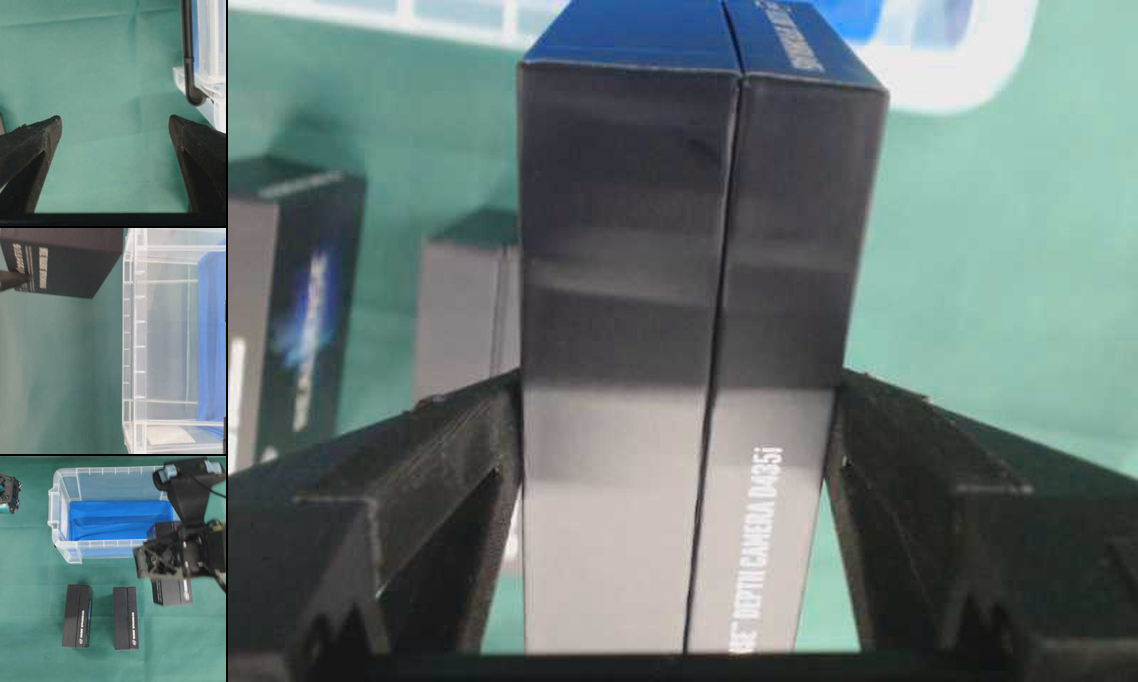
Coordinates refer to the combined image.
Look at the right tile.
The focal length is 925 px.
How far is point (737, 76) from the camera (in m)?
0.113
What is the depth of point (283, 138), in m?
0.438
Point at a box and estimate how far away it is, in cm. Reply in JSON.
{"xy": [697, 357], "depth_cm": 13.2}
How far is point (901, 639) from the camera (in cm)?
11.6
